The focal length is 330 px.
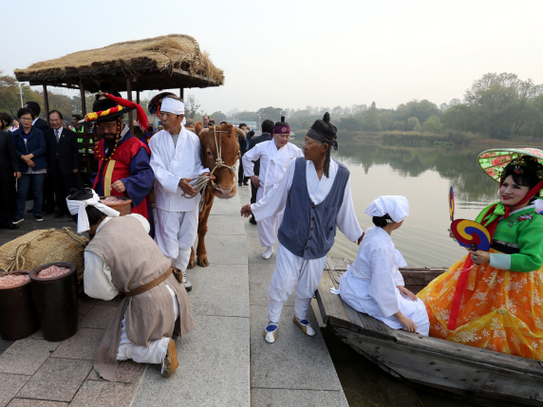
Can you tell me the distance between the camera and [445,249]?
7.89 metres

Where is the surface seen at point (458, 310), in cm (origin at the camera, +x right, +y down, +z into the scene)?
(168, 97, 300)

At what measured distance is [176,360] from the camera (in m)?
2.45

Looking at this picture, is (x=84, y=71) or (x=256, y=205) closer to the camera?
(x=256, y=205)

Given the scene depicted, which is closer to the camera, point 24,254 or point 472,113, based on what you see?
point 24,254

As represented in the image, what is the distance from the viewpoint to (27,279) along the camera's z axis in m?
2.70

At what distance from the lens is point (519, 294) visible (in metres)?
2.74

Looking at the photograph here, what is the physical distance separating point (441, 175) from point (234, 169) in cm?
2009

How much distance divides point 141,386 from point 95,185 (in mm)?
2332

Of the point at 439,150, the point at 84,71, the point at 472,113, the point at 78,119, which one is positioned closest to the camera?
the point at 84,71

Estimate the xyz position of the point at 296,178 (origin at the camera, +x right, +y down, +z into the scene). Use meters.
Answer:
(0.22, -0.22, 2.89)

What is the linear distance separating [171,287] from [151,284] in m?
0.27

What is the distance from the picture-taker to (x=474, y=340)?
288cm

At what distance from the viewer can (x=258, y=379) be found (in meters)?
2.65

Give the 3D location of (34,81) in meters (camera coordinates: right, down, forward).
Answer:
(-3.82, -1.97, 5.14)

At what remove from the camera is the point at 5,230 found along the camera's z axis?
532 centimetres

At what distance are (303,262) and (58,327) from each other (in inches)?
84.4

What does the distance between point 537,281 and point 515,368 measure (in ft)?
2.37

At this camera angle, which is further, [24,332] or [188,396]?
[24,332]

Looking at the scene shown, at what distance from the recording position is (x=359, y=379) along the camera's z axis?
3.08m

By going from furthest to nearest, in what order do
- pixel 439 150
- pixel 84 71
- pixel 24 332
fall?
pixel 439 150 > pixel 84 71 > pixel 24 332

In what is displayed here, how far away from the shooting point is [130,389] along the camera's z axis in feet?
7.38

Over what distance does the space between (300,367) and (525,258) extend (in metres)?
1.97
